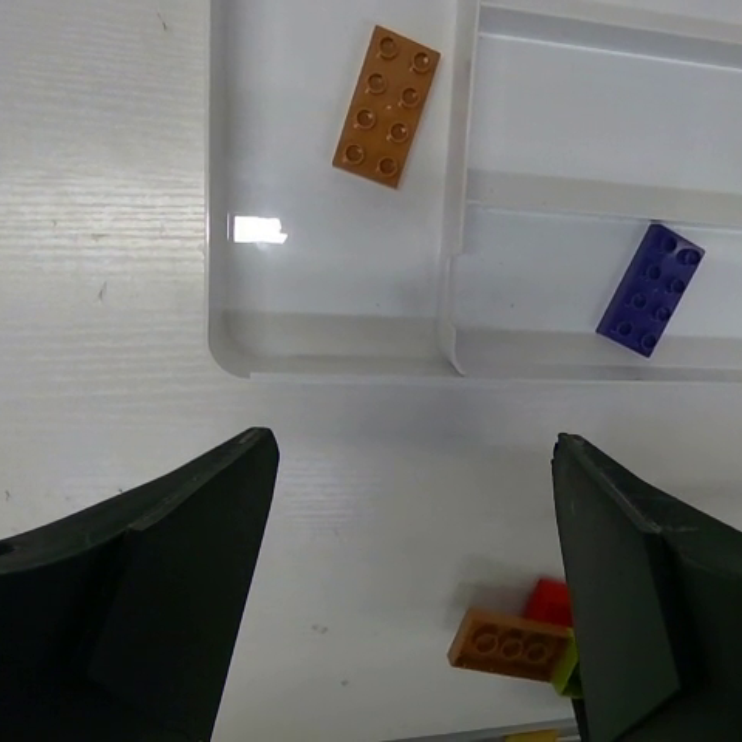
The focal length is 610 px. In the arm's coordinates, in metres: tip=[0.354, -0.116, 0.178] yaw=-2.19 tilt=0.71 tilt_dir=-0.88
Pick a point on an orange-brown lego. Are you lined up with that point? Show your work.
Orange-brown lego: pixel (398, 65)
Where the gripper would land, going straight down: (353, 346)
Error right in the picture ~ 0.021 m
Error up in the picture ~ 0.129 m
Picture right, in the arm's axes = (cos(yaw), sin(yaw)) = (cos(-2.19), sin(-2.19)) = (-0.580, -0.814)
Picture up, in the arm's axes = (-sin(yaw), cos(yaw)) = (0.814, -0.580)
Move = error right * picture right + error up * picture up = 0.021 * (-0.580, -0.814) + 0.129 * (0.814, -0.580) = (0.093, -0.092) m
Goal = tip + move = (0.354, -0.116) + (0.093, -0.092) = (0.447, -0.208) m
Length of the move = sqrt(0.093**2 + (-0.092)**2) = 0.131 m
Lined up (within 0.02 m)? 0.131 >= 0.02, so no
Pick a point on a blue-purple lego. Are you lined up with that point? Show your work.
Blue-purple lego: pixel (645, 300)
Where the gripper would land, going straight down: (353, 346)
Error right in the picture ~ 0.149 m
Error up in the picture ~ 0.023 m
Picture right, in the arm's axes = (cos(yaw), sin(yaw)) = (cos(-2.19), sin(-2.19)) = (-0.580, -0.814)
Picture up, in the arm's axes = (-sin(yaw), cos(yaw)) = (0.814, -0.580)
Move = error right * picture right + error up * picture up = 0.149 * (-0.580, -0.814) + 0.023 * (0.814, -0.580) = (-0.068, -0.135) m
Goal = tip + move = (0.354, -0.116) + (-0.068, -0.135) = (0.286, -0.251) m
Length of the move = sqrt((-0.068)**2 + (-0.135)**2) = 0.151 m
Lined up (within 0.02 m)? 0.151 >= 0.02, so no
